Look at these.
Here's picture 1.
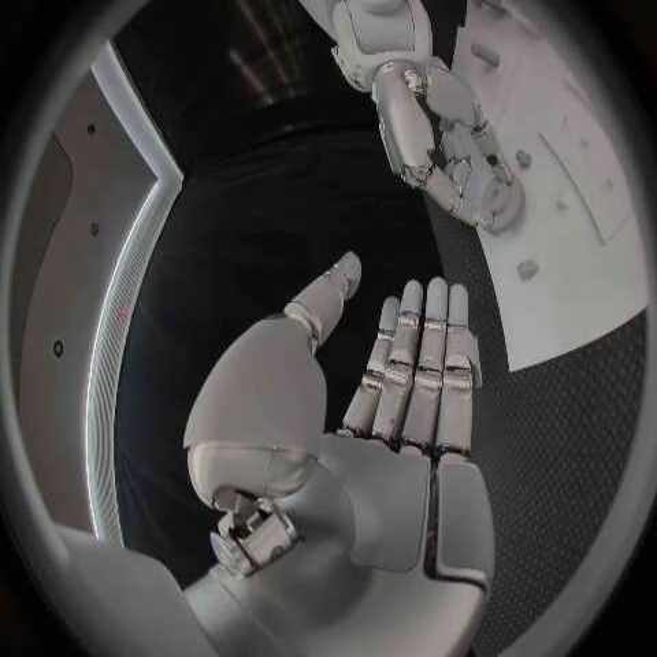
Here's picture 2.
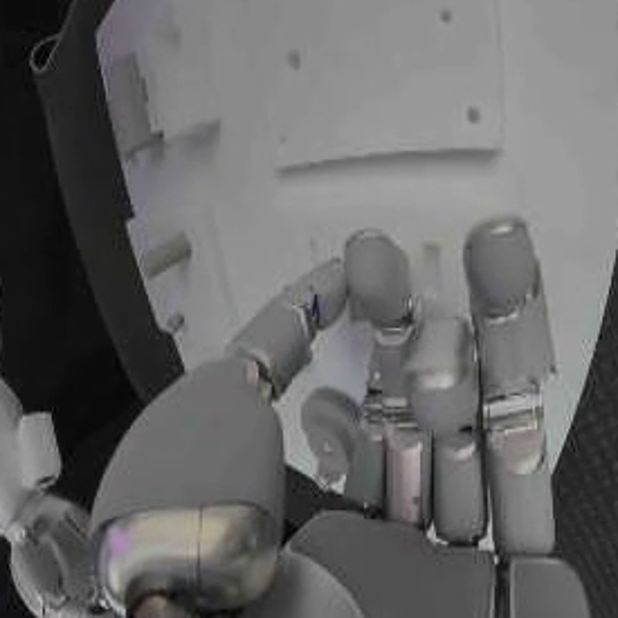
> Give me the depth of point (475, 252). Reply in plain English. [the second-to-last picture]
The depth is 24.6 centimetres.
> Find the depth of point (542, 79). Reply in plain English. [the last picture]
I'd say 7.7 centimetres.
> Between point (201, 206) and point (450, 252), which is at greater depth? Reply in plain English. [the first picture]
The farther one is point (201, 206).
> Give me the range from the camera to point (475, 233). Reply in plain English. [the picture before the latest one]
Approximately 23.6 centimetres.
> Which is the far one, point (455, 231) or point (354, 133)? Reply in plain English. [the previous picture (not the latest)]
Probably point (354, 133).
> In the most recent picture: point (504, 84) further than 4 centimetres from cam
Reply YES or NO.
YES.
